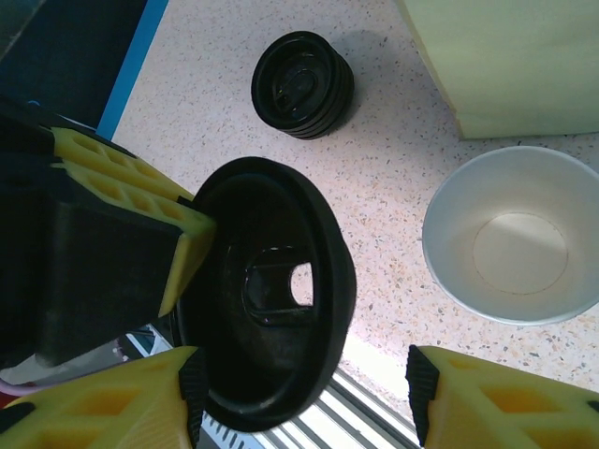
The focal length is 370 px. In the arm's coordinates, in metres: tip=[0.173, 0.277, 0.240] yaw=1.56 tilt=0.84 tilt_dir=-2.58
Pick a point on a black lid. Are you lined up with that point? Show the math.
Black lid: at (273, 348)
Going straight down, the gripper lands at: (330, 358)
Offset right in the image ≈ -0.030 m
Offset up in the image ≈ 0.000 m
Image right, in the arm's axes = (cos(yaw), sin(yaw)) = (cos(1.56), sin(1.56)) = (0.011, 1.000)
Image up, in the arm's axes = (-sin(yaw), cos(yaw)) = (-1.000, 0.011)
Move = offset right * image right + offset up * image up = -0.030 * (0.011, 1.000) + 0.000 * (-1.000, 0.011) = (0.000, -0.030) m
Goal = tip + move = (0.173, 0.277) + (0.000, -0.030) = (0.173, 0.247) m
Distance to move = sqrt(0.000^2 + (-0.030)^2) = 0.030 m
Lined up (within 0.02 m)? 0.030 >= 0.02, so no
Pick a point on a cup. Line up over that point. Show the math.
Cup: at (510, 242)
Going straight down, the gripper lands at: (330, 358)
Offset right in the image ≈ 0.044 m
Offset up in the image ≈ 0.059 m
Image right, in the arm's axes = (cos(yaw), sin(yaw)) = (cos(1.56), sin(1.56)) = (0.011, 1.000)
Image up, in the arm's axes = (-sin(yaw), cos(yaw)) = (-1.000, 0.011)
Move = offset right * image right + offset up * image up = 0.044 * (0.011, 1.000) + 0.059 * (-1.000, 0.011) = (-0.059, 0.045) m
Goal = tip + move = (0.173, 0.277) + (-0.059, 0.045) = (0.114, 0.322) m
Distance to move = sqrt((-0.059)^2 + 0.045^2) = 0.074 m
Lined up before the move (within 0.02 m)? 0.074 >= 0.02, so no
